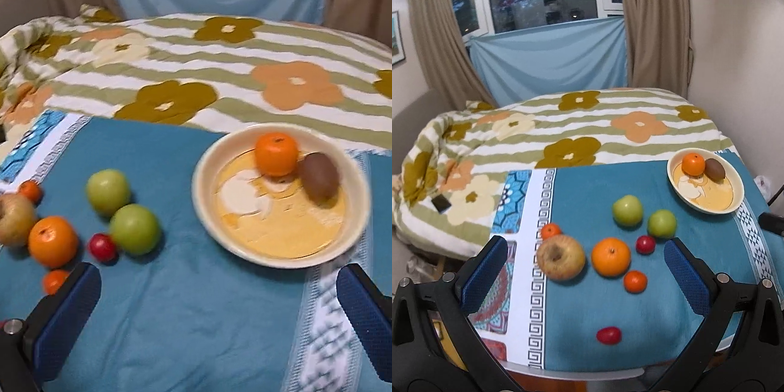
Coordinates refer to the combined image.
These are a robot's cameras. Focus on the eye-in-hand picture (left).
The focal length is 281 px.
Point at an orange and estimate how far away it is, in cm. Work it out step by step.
Location: (276, 153)
Edge pixels: (277, 132), (277, 179)
Apparent size = 179 - 132 = 47 px
Actual size ~ 5.7 cm
Distance = focal length * actual size / apparent size = 281 * 5.7 / 47 = 34.1 cm
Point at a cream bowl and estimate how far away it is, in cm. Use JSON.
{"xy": [353, 236], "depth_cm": 25.7}
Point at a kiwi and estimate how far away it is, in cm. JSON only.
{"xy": [319, 174], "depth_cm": 30.5}
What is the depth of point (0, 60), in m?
0.79
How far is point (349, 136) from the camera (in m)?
0.65
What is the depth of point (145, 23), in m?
1.14
